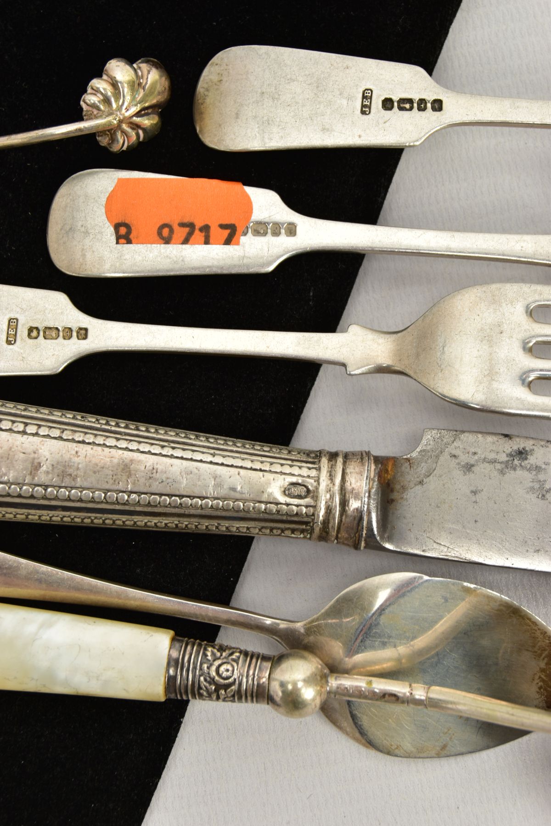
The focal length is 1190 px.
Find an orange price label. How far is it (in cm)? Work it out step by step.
Position in the image: (177, 210)
Opposite edges: (105, 209), (252, 212)
Span in the image = √((252 - 105)² + (212 - 209)²) = 147 px
Real span ≈ 2.5 cm
Depth = focal length × real span / span in the image = 1190 × 2.5 / 147 = 20.2 cm
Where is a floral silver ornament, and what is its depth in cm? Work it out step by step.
Position in the image: (128, 102)
Opposite edges: (105, 145), (150, 58)
Span in the image = √((150 - 105)² + (145 - 58)²) = 98 px
Real span ≈ 1.7 cm
Depth = focal length × real span / span in the image = 1190 × 1.7 / 98 = 20.6 cm
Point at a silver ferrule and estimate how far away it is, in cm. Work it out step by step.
Position in the image: (216, 672)
Opposite edges: (167, 666), (267, 680)
Span in the image = √((267 - 167)² + (680 - 666)²) = 101 px
Real span ≈ 1.6 cm
Depth = focal length × real span / span in the image = 1190 × 1.6 / 101 = 18.9 cm
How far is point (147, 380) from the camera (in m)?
0.21
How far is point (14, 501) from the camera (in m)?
0.19
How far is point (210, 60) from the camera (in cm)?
21.2
